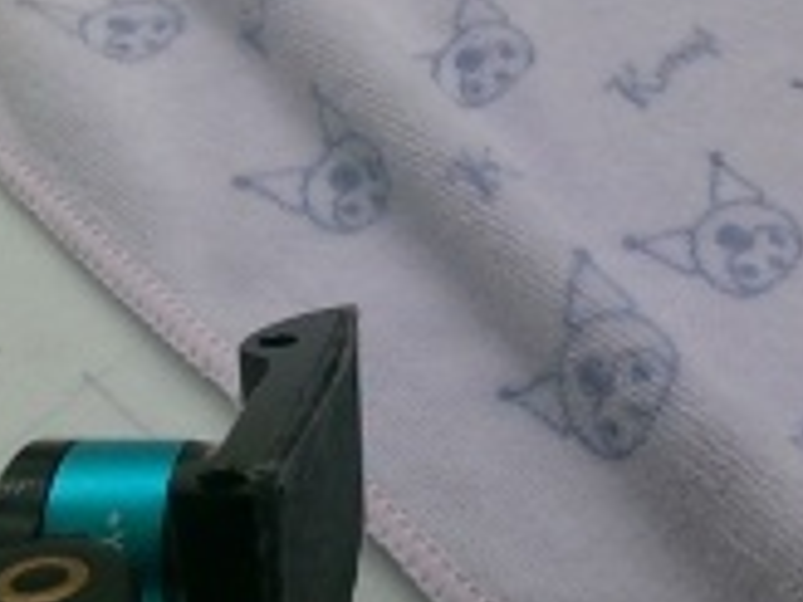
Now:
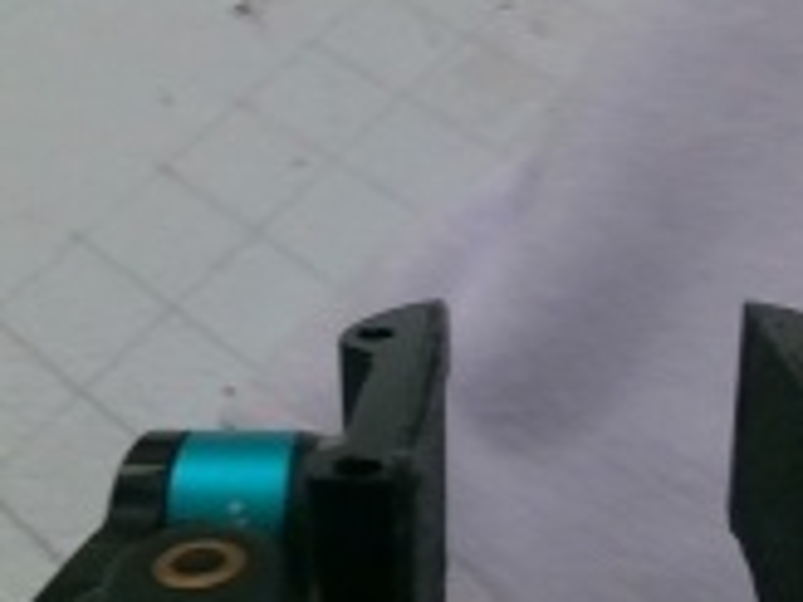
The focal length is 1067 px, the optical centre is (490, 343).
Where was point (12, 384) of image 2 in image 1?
hidden
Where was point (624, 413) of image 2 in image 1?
out of view
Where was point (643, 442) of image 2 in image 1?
out of view
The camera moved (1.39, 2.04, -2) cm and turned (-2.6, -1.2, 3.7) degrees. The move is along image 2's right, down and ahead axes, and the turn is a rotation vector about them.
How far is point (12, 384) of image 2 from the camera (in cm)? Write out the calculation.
Match in image 1: hidden, so can't triangulate
Depth: about 16.9 cm
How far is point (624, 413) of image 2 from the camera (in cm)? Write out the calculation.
Match in image 1: out of view, so can't triangulate
Depth: about 16.3 cm
